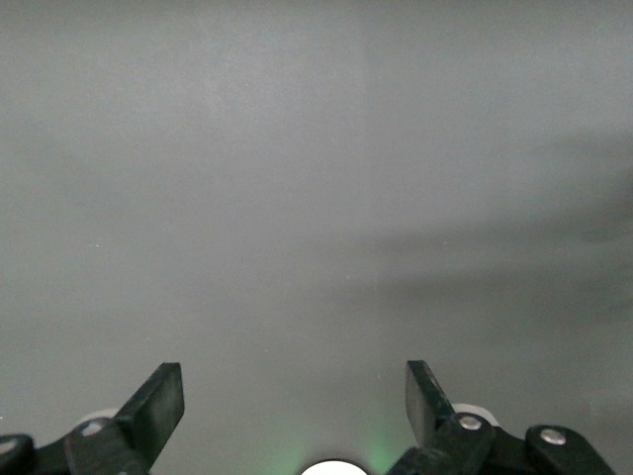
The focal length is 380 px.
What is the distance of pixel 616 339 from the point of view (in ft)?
2.016

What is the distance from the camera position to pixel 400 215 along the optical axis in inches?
22.47

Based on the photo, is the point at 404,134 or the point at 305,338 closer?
the point at 404,134

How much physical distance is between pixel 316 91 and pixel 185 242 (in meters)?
0.297

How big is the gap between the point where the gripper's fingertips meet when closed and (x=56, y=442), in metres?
0.086

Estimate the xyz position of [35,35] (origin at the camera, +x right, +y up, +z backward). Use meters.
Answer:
(-0.387, 0.281, -0.519)

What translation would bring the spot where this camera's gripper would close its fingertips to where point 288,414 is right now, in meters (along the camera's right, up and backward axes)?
(-0.044, -0.236, -0.496)

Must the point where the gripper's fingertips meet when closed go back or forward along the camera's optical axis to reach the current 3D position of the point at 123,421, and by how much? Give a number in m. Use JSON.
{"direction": "back", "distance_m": 0.050}

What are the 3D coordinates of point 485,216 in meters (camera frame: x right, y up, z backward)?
(0.246, 0.038, -0.569)

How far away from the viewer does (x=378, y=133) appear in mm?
542

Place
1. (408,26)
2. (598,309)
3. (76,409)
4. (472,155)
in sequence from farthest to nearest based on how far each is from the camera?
(76,409), (598,309), (472,155), (408,26)

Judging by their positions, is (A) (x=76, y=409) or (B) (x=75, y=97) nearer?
(B) (x=75, y=97)

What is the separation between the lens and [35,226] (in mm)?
586

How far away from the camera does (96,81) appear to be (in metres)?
0.532

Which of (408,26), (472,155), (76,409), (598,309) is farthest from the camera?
(76,409)

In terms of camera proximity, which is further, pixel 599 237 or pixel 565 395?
pixel 565 395

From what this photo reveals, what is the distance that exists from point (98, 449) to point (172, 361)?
594 mm

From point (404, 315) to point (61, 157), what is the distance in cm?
57.0

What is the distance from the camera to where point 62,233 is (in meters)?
0.588

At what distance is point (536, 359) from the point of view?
62.5 centimetres

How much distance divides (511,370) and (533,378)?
41 mm

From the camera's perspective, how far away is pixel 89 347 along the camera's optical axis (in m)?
0.636

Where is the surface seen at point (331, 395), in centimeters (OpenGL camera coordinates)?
(2.1, -26.1, -64.9)

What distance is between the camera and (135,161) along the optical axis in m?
0.559

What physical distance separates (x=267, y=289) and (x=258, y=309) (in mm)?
37

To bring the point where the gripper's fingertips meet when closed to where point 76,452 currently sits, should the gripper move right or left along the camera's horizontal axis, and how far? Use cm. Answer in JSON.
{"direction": "left", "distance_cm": 5.1}

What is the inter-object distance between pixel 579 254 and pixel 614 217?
0.238 feet
